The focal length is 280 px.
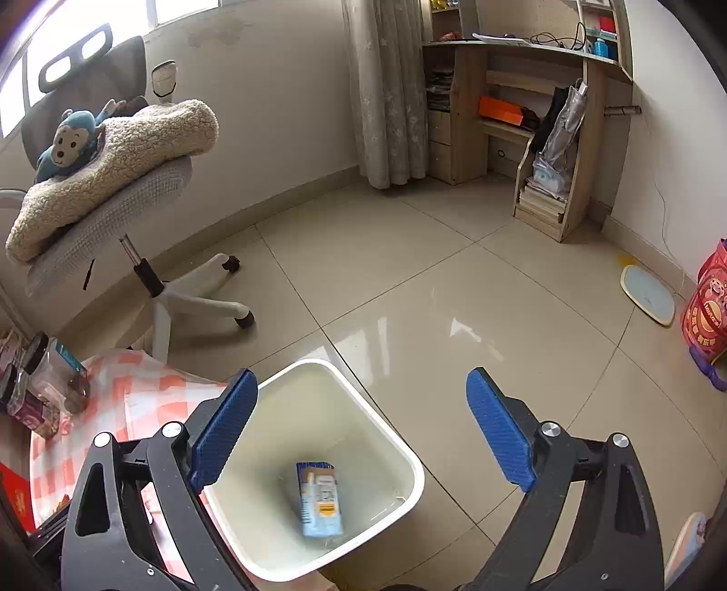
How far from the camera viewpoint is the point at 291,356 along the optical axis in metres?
0.681

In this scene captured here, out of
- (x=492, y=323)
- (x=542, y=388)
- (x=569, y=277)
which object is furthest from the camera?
(x=569, y=277)

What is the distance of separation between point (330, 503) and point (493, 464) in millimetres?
323

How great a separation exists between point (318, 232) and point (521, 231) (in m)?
0.793

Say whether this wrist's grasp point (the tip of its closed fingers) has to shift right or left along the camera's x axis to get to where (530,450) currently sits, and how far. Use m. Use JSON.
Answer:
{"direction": "right", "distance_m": 0.047}

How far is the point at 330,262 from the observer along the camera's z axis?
0.928 metres

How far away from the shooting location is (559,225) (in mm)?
830

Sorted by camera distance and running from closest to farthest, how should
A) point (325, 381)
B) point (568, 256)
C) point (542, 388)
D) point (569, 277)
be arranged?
point (325, 381), point (542, 388), point (569, 277), point (568, 256)

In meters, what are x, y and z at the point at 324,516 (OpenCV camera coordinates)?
(-0.059, 0.332, 0.326)

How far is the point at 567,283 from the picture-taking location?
717mm

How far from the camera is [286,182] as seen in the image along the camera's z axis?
3.959 feet

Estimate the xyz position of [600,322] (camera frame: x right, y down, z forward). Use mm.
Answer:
(689, 73, 596)

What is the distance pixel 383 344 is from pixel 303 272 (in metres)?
0.393

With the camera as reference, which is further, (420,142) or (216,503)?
(420,142)

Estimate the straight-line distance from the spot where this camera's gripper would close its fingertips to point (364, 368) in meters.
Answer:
0.525

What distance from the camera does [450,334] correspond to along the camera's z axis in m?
0.671

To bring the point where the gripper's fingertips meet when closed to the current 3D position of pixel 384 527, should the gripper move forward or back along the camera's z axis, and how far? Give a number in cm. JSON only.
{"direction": "forward", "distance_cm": 6.7}

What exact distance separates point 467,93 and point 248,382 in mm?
1377

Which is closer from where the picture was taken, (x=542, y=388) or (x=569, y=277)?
(x=542, y=388)

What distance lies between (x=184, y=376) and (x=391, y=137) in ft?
3.643

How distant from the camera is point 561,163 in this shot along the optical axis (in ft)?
2.230

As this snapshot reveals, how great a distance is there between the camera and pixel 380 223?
41.82 inches

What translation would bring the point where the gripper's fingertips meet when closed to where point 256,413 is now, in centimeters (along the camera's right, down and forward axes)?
(-14.2, 11.6, 19.8)

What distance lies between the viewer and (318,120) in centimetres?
110.0

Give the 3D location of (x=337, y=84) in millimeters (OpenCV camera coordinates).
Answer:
(-118, -988, 1024)

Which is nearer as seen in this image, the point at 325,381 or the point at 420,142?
the point at 325,381

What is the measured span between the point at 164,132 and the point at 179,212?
0.798 metres
